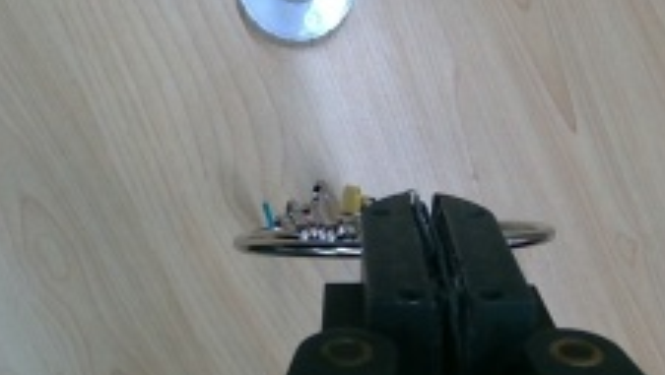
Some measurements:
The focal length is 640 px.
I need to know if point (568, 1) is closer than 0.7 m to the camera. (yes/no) yes
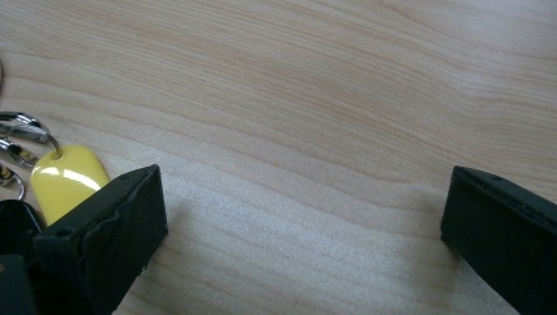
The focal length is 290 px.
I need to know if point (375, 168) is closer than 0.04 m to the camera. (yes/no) no
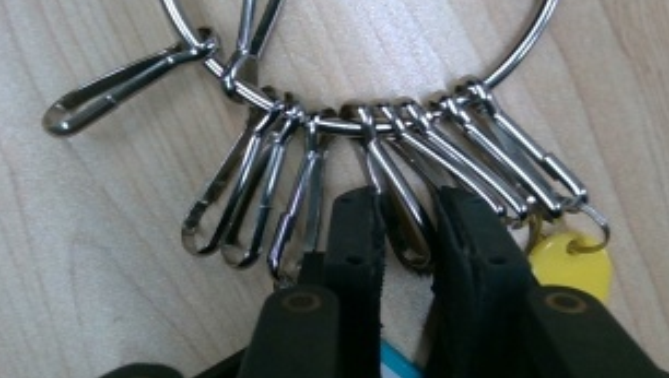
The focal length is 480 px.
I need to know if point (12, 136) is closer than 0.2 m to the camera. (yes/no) yes
